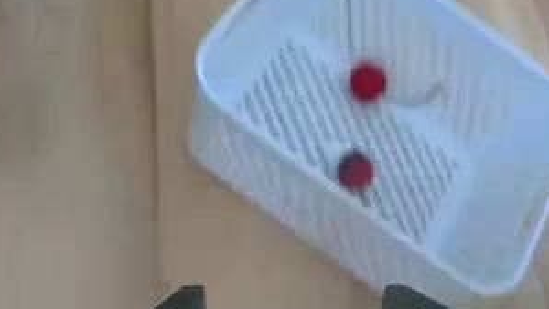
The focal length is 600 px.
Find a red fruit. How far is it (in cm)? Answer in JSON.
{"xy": [366, 81], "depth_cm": 39.0}
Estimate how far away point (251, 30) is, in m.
0.378
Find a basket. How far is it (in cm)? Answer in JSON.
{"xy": [467, 134], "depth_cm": 39.9}
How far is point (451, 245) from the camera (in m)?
0.368
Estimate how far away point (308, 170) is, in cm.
27.7
